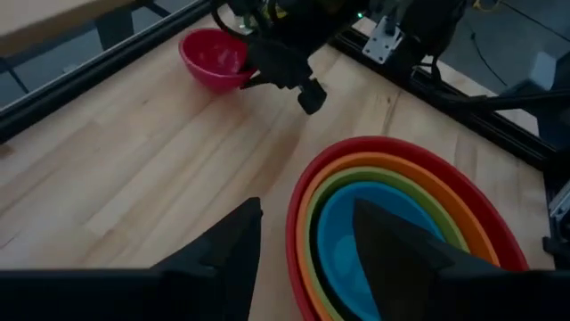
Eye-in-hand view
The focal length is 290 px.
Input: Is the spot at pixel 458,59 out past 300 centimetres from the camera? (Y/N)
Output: N
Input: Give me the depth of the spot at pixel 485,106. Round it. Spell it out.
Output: fifty-five centimetres
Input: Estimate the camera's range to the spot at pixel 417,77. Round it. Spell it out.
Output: fifty-eight centimetres
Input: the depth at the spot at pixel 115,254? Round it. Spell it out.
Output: twenty-nine centimetres
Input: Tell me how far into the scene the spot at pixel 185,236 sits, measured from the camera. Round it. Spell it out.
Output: thirty-two centimetres
